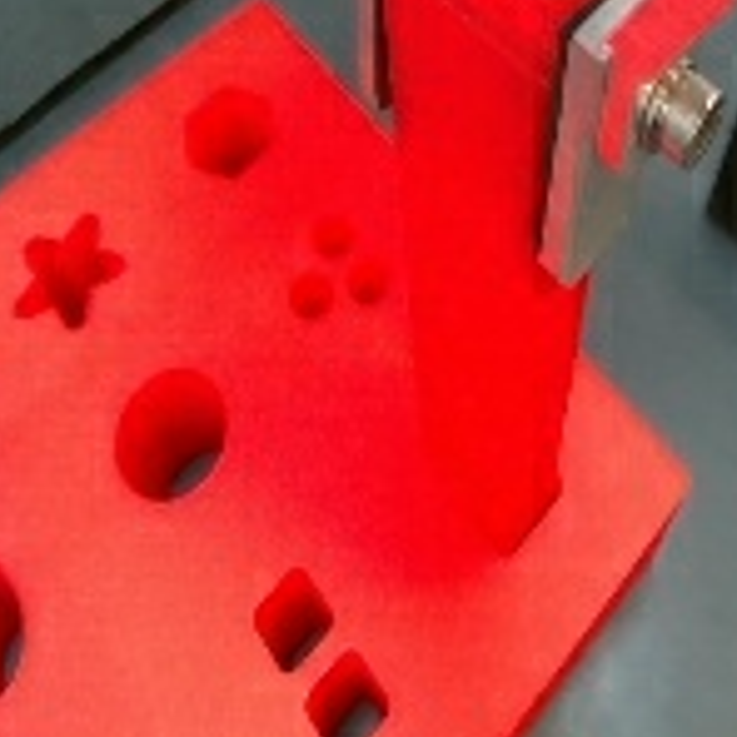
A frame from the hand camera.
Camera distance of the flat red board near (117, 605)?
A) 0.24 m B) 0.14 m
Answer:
A)
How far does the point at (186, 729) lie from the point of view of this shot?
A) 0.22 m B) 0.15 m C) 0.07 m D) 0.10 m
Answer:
A)
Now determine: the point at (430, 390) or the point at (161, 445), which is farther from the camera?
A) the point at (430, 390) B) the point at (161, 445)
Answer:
B)
